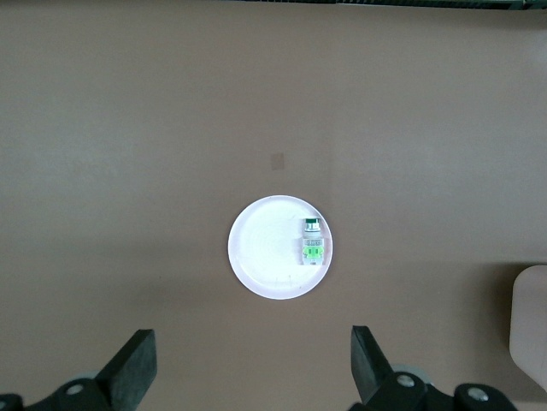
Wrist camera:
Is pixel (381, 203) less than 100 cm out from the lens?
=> Yes.
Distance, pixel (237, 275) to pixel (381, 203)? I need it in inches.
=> ~11.4 in.
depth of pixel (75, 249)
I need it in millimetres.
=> ~605 mm.
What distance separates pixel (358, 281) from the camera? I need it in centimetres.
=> ~60.6 cm.
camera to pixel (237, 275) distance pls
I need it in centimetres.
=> ~58.9 cm.
